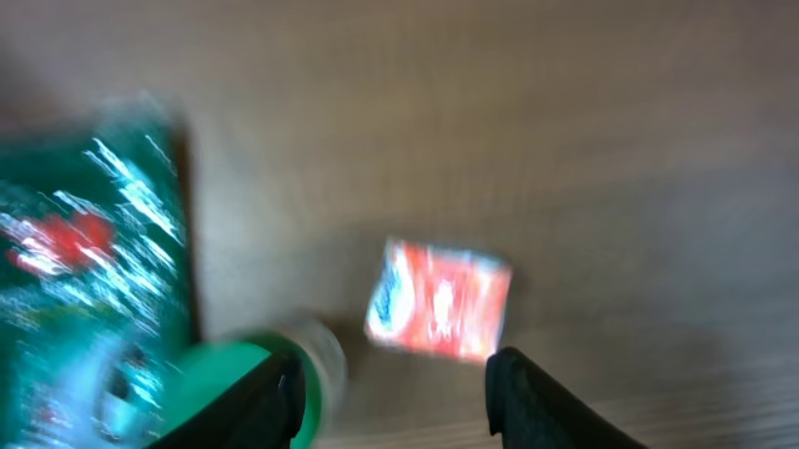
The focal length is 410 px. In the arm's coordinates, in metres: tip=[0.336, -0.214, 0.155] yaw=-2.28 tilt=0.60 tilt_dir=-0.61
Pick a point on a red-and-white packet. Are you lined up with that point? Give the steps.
Red-and-white packet: pixel (440, 299)
Going straight down, the gripper lands at: (413, 319)
Offset right in the image ≈ 0.015 m
Offset up in the image ≈ 0.012 m
Image right, in the arm's axes = (cos(yaw), sin(yaw)) = (cos(-2.28), sin(-2.28)) = (-0.651, -0.759)
Image up, in the arm's axes = (-sin(yaw), cos(yaw)) = (0.759, -0.651)
Move = offset right · image right + offset up · image up = 0.015 · (-0.651, -0.759) + 0.012 · (0.759, -0.651) = (-0.001, -0.019) m
Target = tip + move = (0.336, -0.214) + (-0.001, -0.019) = (0.335, -0.233) m
Length of the move = √((-0.001)² + (-0.019)²) = 0.019 m
Lined up (within 0.02 m)? 0.019 < 0.02, so yes
